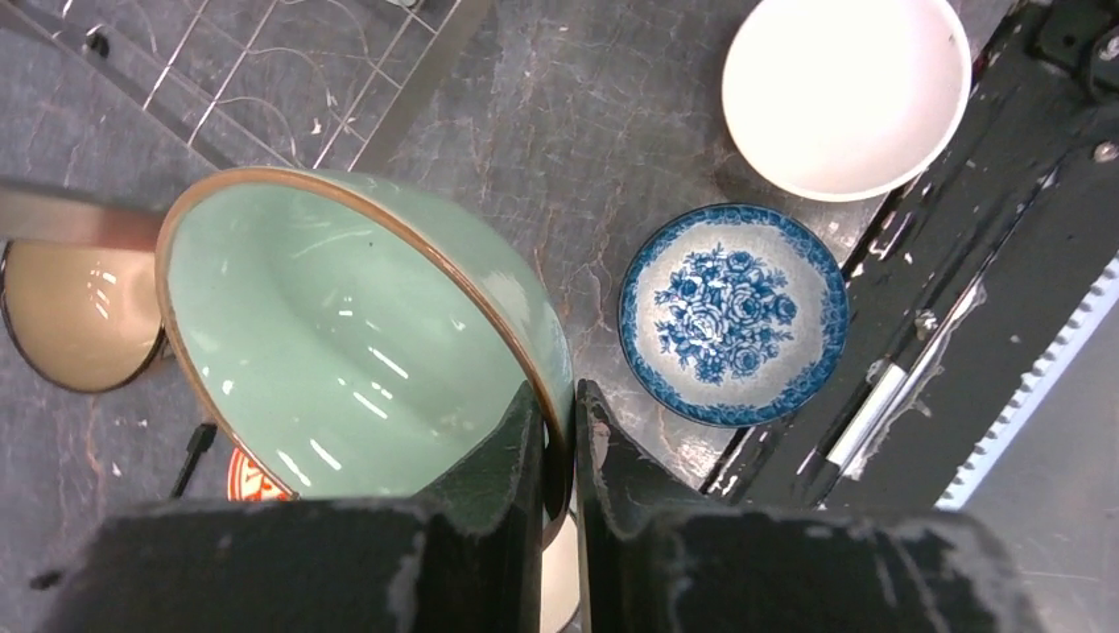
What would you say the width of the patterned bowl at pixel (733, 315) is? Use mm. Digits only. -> 118
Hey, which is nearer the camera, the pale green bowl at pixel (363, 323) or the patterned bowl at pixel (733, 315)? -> pale green bowl
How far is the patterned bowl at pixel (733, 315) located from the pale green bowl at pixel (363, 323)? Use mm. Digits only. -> 236
